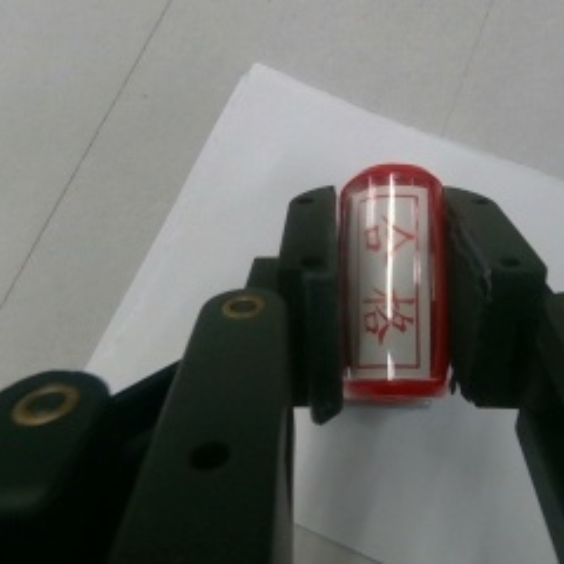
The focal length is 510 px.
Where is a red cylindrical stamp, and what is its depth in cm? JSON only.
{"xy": [391, 238], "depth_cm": 10.4}
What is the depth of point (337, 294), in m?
0.086
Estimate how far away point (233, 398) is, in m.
0.062
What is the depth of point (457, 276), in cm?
9.7
